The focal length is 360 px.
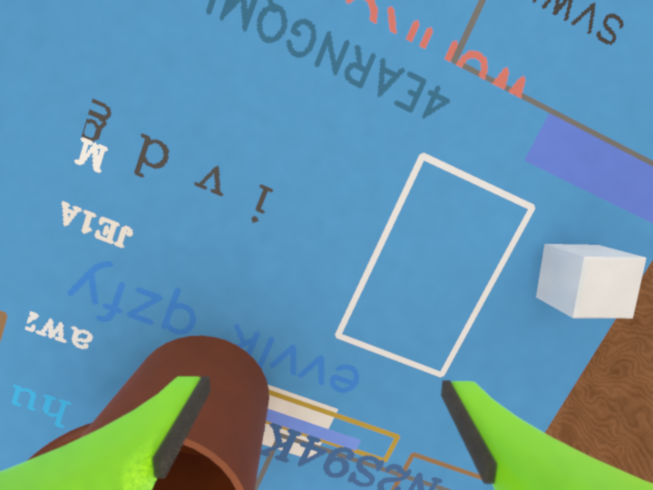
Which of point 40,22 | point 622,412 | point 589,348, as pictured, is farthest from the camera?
point 622,412

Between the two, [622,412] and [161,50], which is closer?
[161,50]

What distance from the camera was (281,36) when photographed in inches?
7.29

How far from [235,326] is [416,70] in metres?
0.18

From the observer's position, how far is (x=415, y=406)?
0.24 meters

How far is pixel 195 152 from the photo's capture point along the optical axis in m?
0.20

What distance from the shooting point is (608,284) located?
0.616 feet

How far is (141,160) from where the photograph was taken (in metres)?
0.19

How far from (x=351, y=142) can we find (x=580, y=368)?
0.21 meters

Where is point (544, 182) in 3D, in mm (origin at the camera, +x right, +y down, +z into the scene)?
(128, -37, 209)

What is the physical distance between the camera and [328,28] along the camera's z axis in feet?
0.61

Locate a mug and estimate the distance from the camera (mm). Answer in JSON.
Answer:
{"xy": [218, 422], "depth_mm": 158}

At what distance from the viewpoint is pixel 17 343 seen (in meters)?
0.21

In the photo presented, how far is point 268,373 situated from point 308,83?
0.17 metres

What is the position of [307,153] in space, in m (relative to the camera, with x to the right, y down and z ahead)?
(-0.011, -0.051, 0.198)

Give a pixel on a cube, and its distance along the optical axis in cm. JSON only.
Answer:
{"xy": [589, 280], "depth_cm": 18.7}

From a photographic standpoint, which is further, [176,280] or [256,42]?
[176,280]

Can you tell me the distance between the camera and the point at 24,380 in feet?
0.71

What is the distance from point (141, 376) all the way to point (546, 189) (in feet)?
0.81
